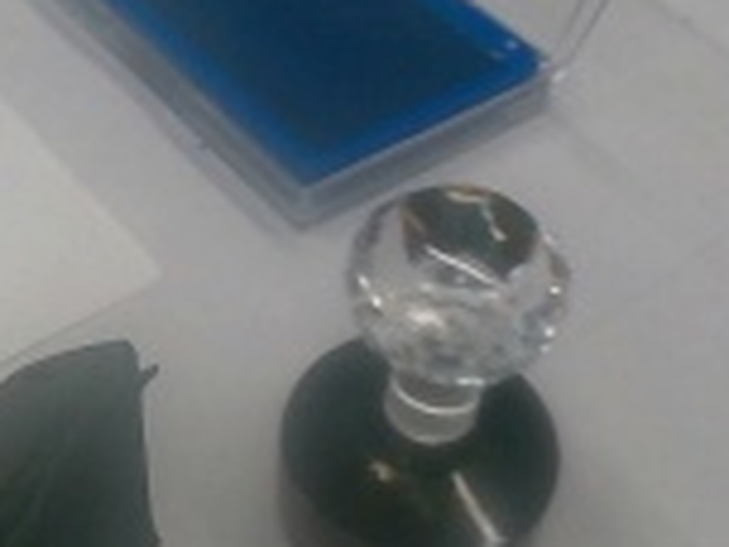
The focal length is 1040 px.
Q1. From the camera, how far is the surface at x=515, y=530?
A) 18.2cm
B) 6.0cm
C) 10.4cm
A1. A) 18.2cm

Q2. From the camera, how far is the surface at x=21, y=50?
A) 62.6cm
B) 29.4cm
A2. B) 29.4cm

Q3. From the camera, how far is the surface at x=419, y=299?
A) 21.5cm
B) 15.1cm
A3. B) 15.1cm

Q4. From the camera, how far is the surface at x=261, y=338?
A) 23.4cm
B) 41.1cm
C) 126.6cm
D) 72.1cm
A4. A) 23.4cm

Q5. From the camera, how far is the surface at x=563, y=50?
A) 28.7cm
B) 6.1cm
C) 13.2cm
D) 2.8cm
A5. A) 28.7cm

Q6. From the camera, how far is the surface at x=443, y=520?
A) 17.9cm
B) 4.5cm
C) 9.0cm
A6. A) 17.9cm

